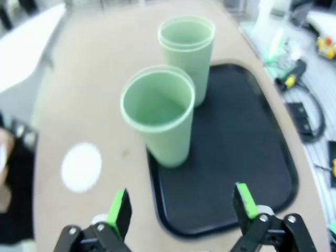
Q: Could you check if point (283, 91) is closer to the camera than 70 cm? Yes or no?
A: Yes.
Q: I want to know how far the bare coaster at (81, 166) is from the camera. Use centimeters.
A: 36.6 cm.
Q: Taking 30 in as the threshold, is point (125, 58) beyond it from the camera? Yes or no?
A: No.
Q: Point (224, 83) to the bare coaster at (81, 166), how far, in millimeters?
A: 358 mm.
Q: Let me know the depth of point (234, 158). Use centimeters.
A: 33.4 cm.
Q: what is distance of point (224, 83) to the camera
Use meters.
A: 0.411 m.
